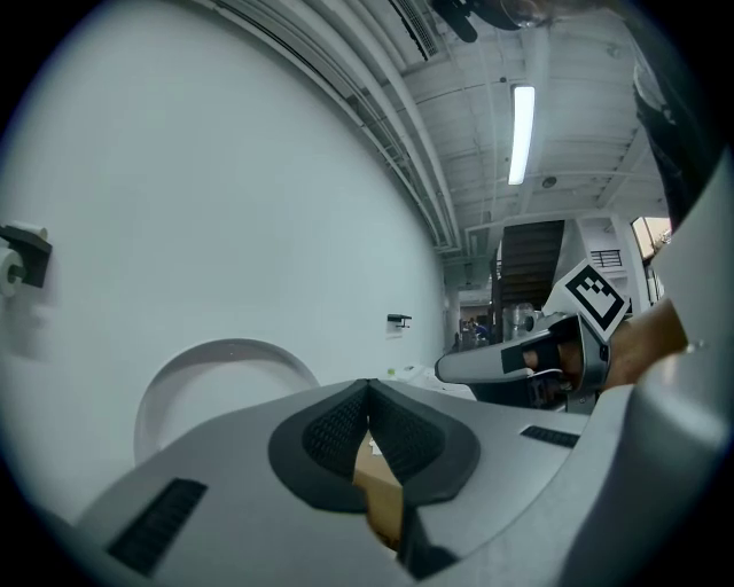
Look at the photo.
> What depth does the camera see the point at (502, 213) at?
92.5 inches
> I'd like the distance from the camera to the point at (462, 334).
179.1 inches
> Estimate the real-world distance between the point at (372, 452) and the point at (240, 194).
35.0 inches
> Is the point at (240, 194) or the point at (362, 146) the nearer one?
the point at (240, 194)
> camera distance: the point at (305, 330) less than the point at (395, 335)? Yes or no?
yes
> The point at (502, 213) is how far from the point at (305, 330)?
136.3 inches
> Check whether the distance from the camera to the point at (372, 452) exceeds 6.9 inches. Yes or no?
yes
